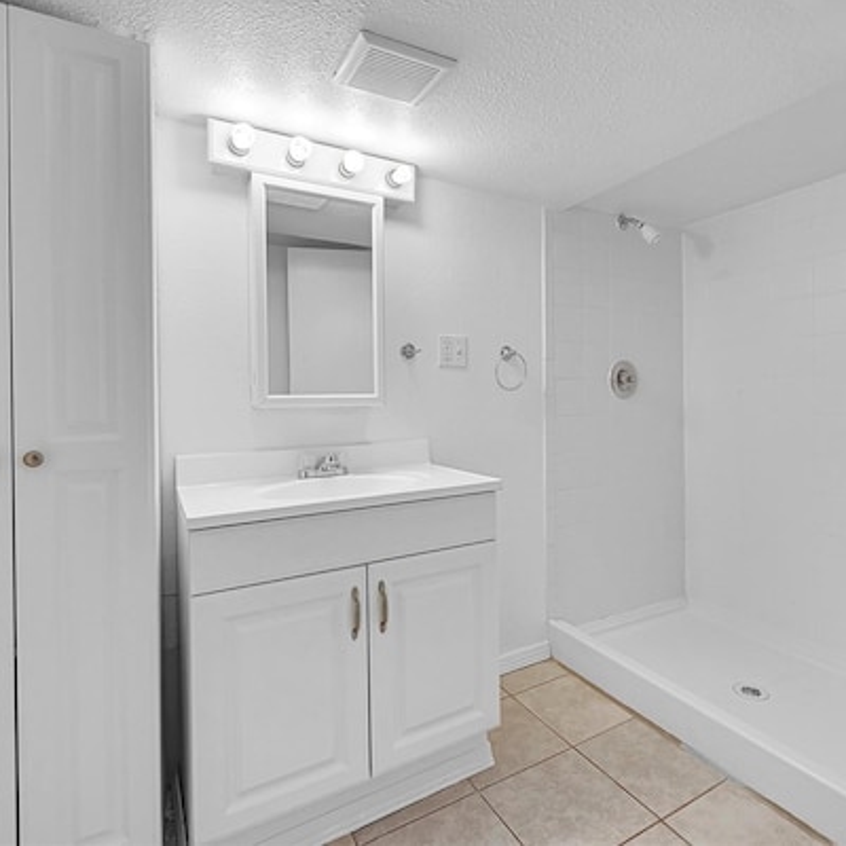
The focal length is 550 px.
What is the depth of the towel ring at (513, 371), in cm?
236.8
